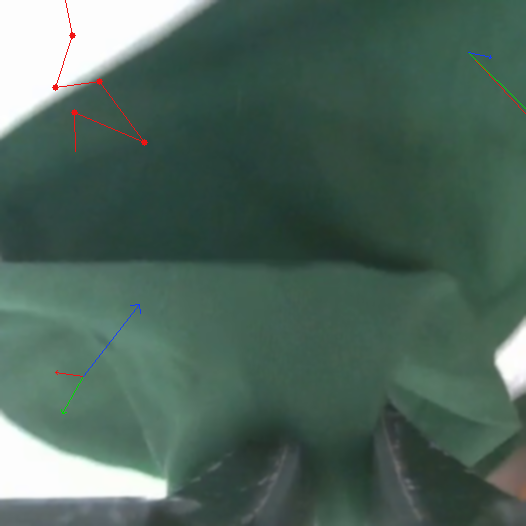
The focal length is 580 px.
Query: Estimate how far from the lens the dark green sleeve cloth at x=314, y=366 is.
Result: 5 inches
